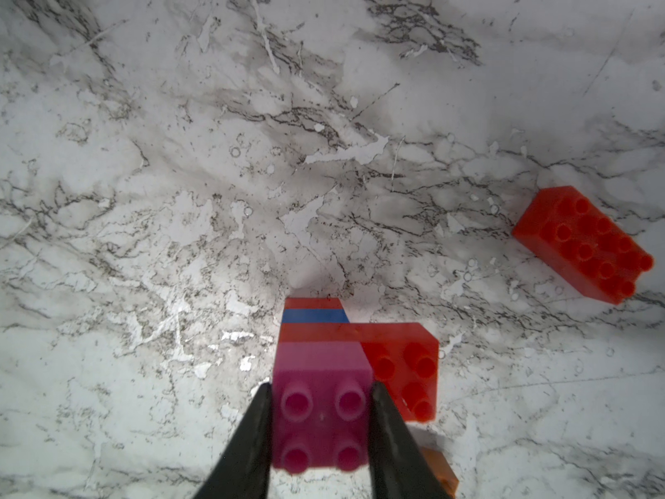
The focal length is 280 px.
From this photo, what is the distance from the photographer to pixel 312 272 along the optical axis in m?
0.161

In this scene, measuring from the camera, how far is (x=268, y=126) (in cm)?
15.1

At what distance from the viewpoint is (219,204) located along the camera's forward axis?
0.498ft

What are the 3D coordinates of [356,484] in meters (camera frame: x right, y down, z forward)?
(0.015, 0.135, 0.177)

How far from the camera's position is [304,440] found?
0.083 metres

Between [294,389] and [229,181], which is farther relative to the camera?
[229,181]

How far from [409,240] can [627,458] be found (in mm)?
206

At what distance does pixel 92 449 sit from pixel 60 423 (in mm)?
22

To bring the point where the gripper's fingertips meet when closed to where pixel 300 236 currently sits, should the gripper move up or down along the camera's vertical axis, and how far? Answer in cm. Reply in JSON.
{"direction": "up", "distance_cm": 5.5}

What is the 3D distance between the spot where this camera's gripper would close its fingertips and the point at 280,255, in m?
0.081

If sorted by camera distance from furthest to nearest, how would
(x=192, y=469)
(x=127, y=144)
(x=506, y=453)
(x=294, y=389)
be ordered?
(x=506, y=453)
(x=192, y=469)
(x=127, y=144)
(x=294, y=389)

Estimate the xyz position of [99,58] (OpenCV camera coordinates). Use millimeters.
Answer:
(-122, -93, 138)

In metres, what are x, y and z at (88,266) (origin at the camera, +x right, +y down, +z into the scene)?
(-0.133, 0.009, 0.147)

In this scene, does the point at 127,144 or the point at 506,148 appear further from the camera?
the point at 506,148

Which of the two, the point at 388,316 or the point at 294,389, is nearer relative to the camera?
the point at 294,389

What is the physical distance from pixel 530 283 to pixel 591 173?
0.072m

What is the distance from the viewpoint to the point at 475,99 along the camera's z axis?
16.3 cm

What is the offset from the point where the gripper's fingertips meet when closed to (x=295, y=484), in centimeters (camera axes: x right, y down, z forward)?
(-2.0, 8.5, 7.5)

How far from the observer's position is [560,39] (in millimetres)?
165

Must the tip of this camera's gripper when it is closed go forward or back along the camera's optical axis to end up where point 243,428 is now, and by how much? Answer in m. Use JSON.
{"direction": "back", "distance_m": 0.023}

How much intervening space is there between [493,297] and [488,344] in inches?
1.09

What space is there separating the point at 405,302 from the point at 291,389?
105 millimetres

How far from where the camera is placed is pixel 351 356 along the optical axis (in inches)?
3.68

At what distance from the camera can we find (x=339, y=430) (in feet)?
0.279

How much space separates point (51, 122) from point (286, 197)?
127 mm

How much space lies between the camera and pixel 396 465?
0.210 feet

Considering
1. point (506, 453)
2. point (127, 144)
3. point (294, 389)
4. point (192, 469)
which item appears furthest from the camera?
point (506, 453)
